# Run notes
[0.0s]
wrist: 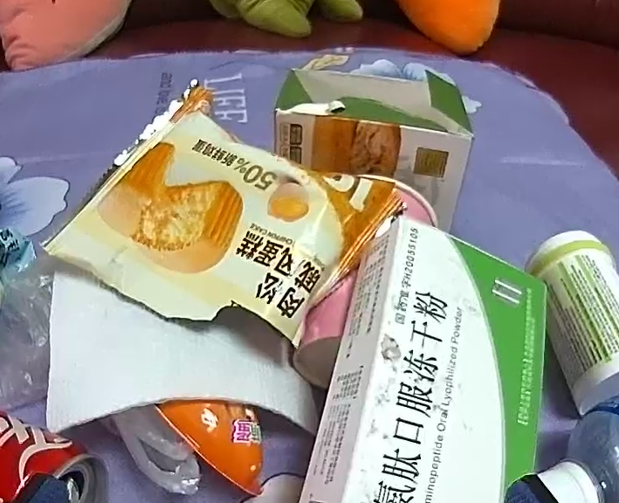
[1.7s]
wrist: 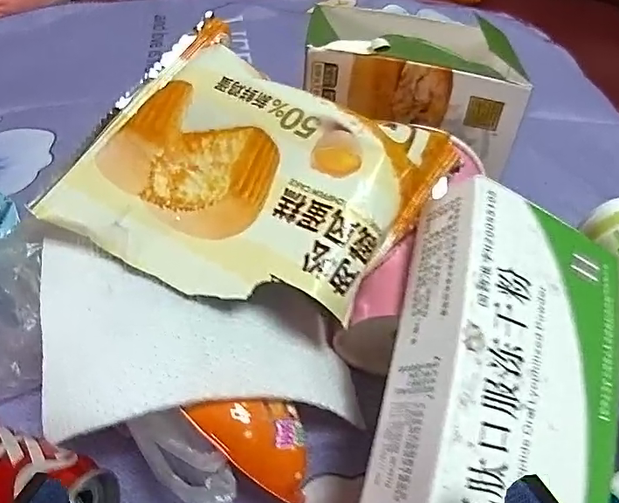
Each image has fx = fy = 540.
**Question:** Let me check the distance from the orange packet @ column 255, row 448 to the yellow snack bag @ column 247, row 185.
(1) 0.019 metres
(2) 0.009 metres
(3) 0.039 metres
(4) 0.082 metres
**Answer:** 4

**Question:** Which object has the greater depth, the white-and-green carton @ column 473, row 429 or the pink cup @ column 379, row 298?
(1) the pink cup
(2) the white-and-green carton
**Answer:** 1

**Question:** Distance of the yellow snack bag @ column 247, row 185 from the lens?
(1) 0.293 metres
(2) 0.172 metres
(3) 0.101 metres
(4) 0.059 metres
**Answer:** 2

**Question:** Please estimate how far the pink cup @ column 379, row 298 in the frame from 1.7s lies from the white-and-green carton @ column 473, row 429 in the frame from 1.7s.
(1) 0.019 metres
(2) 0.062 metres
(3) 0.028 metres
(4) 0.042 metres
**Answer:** 2

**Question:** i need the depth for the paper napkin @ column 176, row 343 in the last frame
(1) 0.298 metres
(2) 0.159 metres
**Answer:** 2

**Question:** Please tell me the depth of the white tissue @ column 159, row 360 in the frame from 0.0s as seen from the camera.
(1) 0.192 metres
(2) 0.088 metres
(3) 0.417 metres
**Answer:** 1

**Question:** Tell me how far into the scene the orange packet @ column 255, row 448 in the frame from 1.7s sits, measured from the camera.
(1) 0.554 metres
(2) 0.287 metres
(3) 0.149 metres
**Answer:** 3

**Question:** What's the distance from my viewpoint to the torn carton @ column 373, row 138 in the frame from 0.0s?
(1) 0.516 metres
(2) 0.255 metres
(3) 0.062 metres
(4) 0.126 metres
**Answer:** 2

